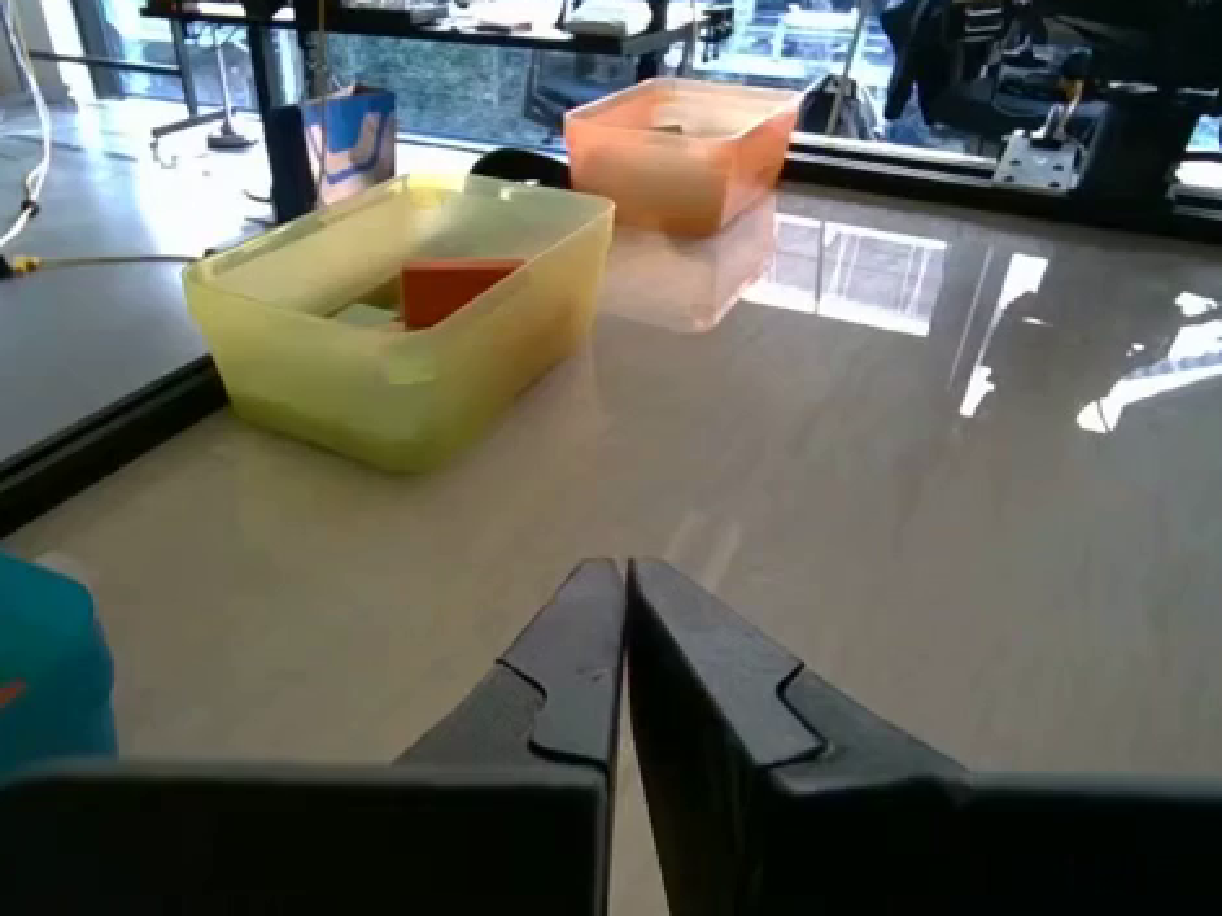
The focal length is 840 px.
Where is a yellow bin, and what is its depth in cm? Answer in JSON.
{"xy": [390, 395], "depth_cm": 31.6}
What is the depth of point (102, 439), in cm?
33.9
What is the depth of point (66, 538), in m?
0.310
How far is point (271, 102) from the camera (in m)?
2.712
